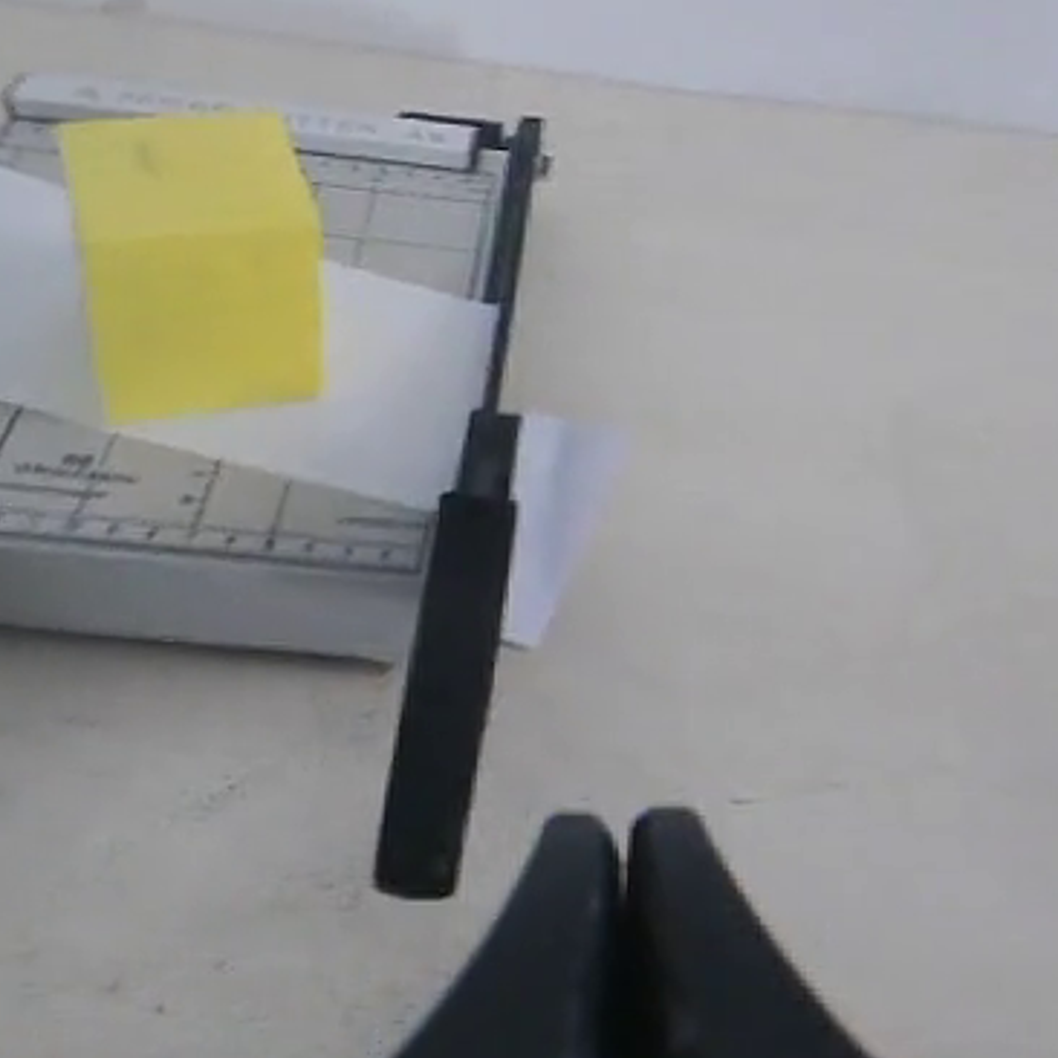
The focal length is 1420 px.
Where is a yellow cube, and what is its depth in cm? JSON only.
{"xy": [195, 215], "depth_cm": 36.9}
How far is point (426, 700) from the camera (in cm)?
30.2
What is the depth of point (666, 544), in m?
0.44
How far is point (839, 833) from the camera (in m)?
0.37
